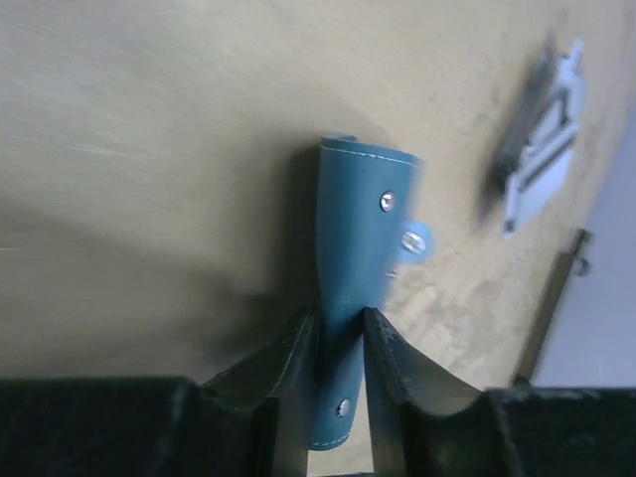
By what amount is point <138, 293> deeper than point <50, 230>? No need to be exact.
roughly 2 centimeters
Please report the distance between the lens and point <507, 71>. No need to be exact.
roughly 27 centimeters
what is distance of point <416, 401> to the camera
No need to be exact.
roughly 7 centimeters
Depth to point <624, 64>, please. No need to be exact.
roughly 51 centimeters
